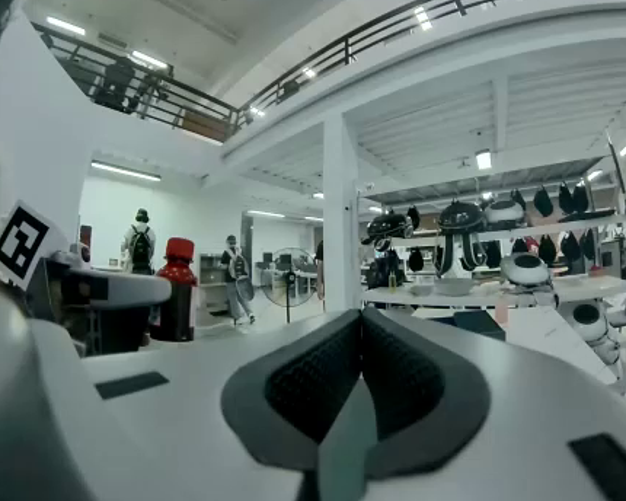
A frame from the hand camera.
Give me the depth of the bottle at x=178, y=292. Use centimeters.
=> 22.2cm
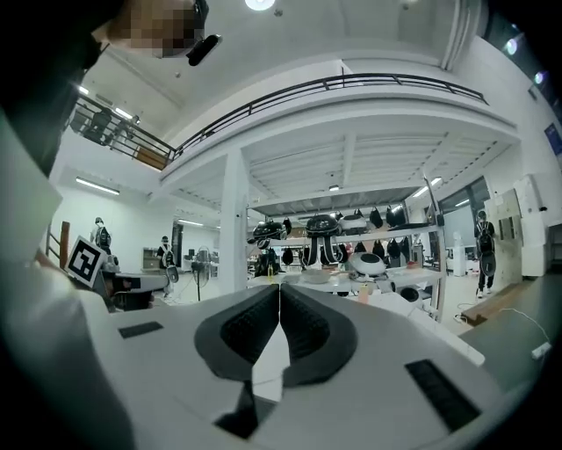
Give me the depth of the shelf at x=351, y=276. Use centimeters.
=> 113.3cm
